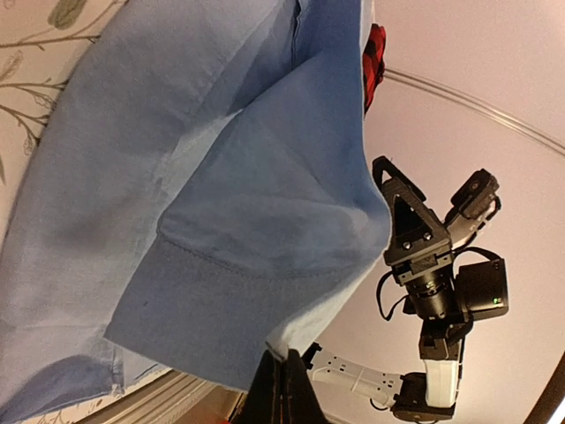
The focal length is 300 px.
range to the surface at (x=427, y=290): 30 cm
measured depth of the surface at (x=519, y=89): 54 cm
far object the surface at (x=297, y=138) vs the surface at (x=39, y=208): the surface at (x=297, y=138)
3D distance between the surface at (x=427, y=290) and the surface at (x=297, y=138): 24 cm
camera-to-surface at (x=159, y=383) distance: 30 cm
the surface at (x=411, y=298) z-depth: 32 cm
